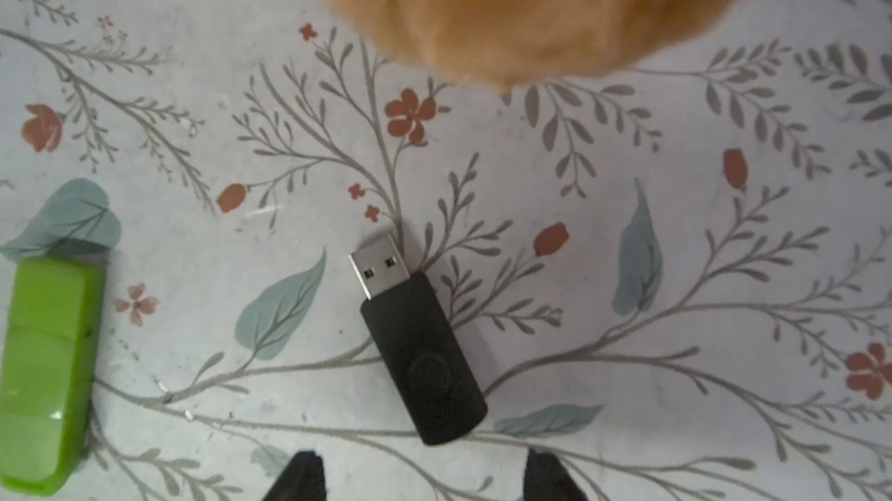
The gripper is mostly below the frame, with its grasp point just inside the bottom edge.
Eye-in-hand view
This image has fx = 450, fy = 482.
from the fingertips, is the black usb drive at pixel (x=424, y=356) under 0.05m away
yes
